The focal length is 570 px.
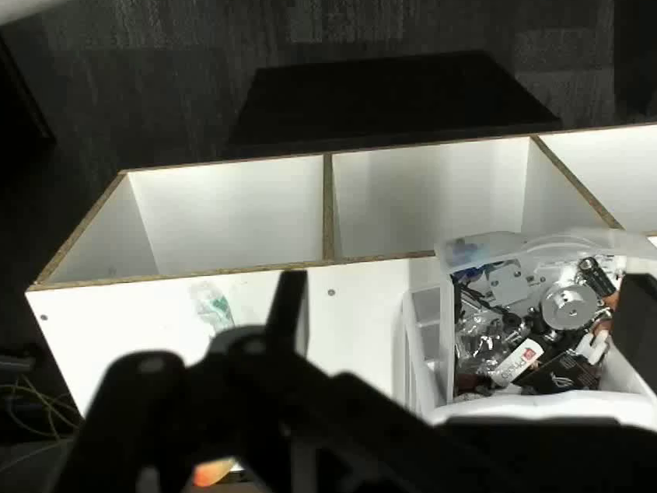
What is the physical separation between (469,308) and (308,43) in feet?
3.064

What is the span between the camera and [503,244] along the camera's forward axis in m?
0.411

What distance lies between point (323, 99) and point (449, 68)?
28.2cm

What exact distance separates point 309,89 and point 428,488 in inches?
42.52

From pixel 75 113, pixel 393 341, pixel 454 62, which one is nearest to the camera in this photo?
pixel 393 341

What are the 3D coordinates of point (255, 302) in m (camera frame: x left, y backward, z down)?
(0.075, -0.594, 0.058)

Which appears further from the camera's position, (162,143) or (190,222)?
(162,143)

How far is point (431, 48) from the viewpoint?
1.236 m

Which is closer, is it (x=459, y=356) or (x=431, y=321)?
(x=459, y=356)

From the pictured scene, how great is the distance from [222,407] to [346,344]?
517 millimetres

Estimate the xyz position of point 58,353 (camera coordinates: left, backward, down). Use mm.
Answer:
(289, -629, 115)

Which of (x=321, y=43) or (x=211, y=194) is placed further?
(x=321, y=43)

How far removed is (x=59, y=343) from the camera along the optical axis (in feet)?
2.041

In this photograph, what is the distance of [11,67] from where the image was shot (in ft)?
4.086

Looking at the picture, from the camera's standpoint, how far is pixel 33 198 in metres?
1.424

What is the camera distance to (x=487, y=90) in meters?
0.985

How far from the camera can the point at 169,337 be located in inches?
24.24

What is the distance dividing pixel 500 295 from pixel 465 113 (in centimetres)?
51.8

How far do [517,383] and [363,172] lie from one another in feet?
1.467

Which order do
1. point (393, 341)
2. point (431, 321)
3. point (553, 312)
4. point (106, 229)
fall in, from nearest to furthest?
point (553, 312)
point (431, 321)
point (393, 341)
point (106, 229)

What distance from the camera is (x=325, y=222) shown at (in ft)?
2.142

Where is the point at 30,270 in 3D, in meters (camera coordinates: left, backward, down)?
(0.774, -1.527, 0.064)

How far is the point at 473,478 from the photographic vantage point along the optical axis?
72 mm
